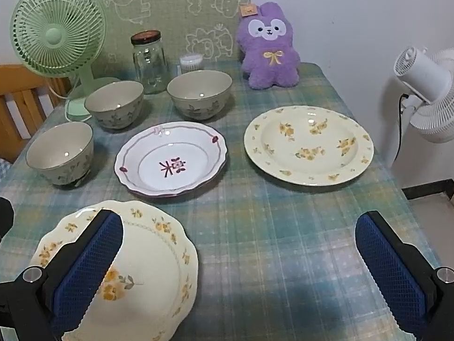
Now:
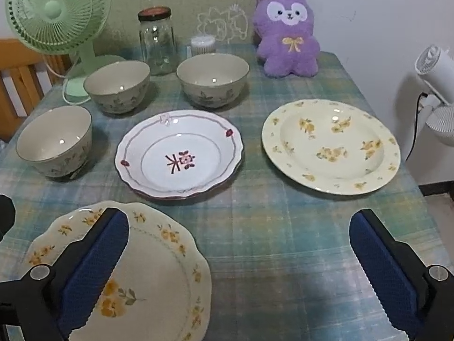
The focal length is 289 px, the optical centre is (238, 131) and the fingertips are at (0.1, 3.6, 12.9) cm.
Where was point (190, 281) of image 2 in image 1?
[180, 264]
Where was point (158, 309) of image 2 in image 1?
[152, 290]
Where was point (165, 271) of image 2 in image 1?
[159, 257]
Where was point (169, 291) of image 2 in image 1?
[163, 274]
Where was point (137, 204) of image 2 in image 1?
[135, 202]
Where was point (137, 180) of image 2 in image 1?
[134, 183]
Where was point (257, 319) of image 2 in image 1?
[242, 297]
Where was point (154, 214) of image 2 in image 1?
[150, 209]
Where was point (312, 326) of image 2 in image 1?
[293, 302]
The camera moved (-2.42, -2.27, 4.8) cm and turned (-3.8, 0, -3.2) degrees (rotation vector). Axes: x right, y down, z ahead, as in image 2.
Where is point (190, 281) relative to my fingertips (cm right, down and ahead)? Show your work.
In image 1: (180, 264)
Lens distortion: too large to triangulate
Depth by eye: about 25.0 cm
Right of the camera: about -4.6 cm
Down from the camera: about 14.5 cm
From the fingertips = (right, down, depth) - fingertips = (-4.6, 14.5, 25.0) - (0.1, 3.6, 12.9) = (-4.7, 10.9, 12.1) cm
Between the fingers? no
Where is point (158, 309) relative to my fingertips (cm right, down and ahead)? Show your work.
In image 1: (152, 290)
Lens distortion: too large to triangulate
Depth by eye: about 23.5 cm
Right of the camera: about -7.8 cm
Down from the camera: about 17.3 cm
From the fingertips = (right, down, depth) - fingertips = (-7.8, 17.3, 23.5) - (0.1, 3.6, 12.9) = (-7.9, 13.7, 10.6) cm
Between the fingers? no
